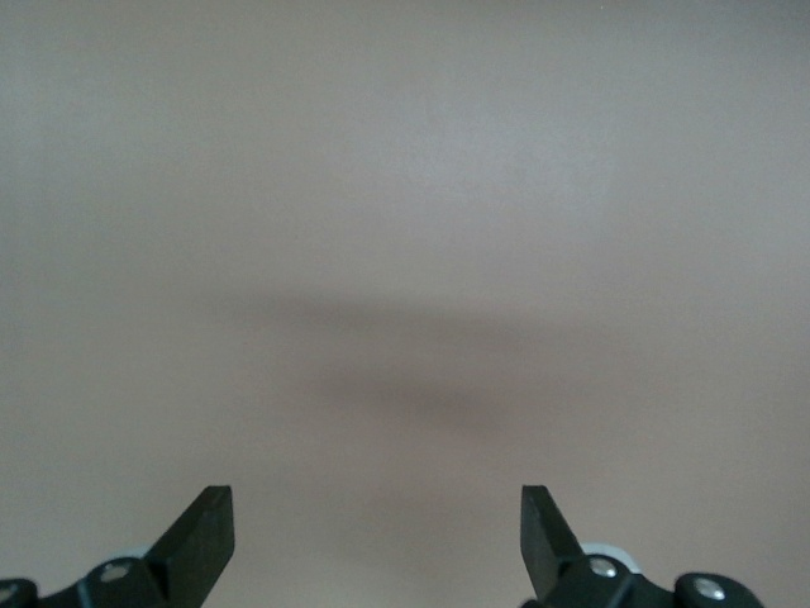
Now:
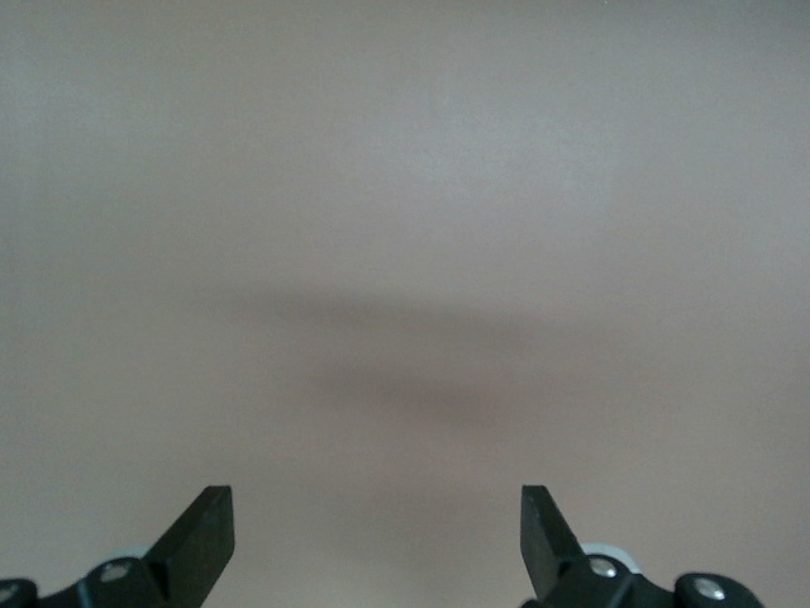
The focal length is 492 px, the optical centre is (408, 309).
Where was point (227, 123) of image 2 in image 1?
[226, 128]
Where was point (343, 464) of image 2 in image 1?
[344, 466]
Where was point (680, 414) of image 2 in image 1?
[679, 415]
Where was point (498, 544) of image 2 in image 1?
[498, 545]
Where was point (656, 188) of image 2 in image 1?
[653, 190]
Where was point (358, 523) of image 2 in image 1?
[359, 526]
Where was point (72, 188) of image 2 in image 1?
[72, 193]
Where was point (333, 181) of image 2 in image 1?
[332, 185]
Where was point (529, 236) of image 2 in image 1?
[528, 238]
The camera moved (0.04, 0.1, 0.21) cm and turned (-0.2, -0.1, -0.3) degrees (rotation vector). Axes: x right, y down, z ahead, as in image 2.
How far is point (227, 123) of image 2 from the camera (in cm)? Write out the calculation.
Same point in image 1: (226, 128)
Lens distortion: small
With the camera's turn undone = (226, 128) rotated by (0.2, 0.1, 0.3) degrees = (228, 125)
Disparity in y = 125 - 123 = 2 px, too small to triangulate
Depth ≈ 51.3 cm
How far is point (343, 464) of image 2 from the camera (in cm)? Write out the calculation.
Same point in image 1: (344, 466)
Lens distortion: small
With the camera's turn undone = (344, 466) rotated by (0.2, 0.1, 0.3) degrees = (344, 464)
Disparity in x = 344 - 343 = 1 px, too small to triangulate
Depth ≈ 57.0 cm
